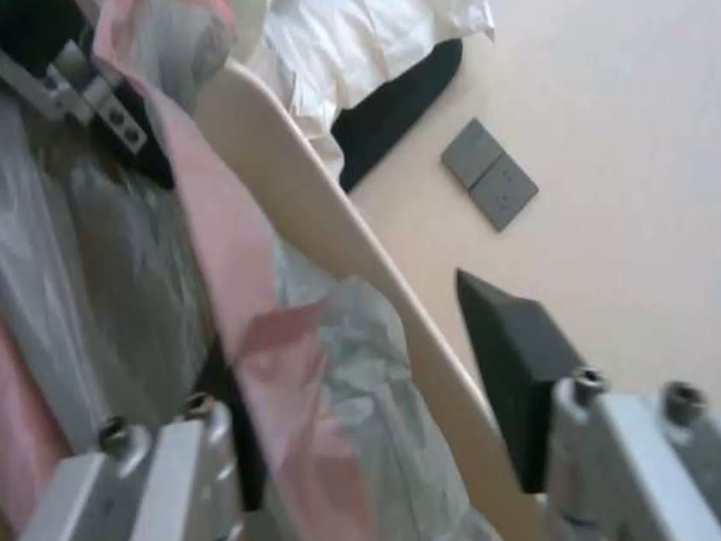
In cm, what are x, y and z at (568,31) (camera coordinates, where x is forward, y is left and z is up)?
(81.2, -39.9, 34.4)

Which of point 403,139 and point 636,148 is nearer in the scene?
point 636,148

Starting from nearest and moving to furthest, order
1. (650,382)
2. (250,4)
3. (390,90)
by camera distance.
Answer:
1. (250,4)
2. (650,382)
3. (390,90)

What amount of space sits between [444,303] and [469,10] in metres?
0.416

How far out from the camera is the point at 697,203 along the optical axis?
0.650 meters

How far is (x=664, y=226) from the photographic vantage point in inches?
25.95

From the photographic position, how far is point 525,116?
80.0 cm

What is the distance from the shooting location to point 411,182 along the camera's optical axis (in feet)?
2.817

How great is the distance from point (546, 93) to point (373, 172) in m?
0.351

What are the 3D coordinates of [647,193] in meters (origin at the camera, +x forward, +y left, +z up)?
(0.683, -0.458, 0.093)

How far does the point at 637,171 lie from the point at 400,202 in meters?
0.403

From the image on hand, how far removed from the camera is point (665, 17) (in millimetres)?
748

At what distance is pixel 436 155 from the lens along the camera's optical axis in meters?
0.853

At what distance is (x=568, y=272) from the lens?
2.278 feet

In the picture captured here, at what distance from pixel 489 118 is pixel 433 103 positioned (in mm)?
122

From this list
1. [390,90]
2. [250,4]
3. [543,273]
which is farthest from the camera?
[390,90]

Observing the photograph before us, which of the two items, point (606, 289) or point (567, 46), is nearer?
point (606, 289)

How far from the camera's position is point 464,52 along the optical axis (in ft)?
2.926

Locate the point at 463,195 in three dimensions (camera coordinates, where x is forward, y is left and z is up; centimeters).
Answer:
(80.5, -19.6, 10.6)

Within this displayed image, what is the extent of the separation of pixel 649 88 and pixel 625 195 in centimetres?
15.9

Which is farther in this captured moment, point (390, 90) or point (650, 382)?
point (390, 90)

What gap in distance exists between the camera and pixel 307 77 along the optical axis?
2.306 feet

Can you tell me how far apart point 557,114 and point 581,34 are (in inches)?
5.28
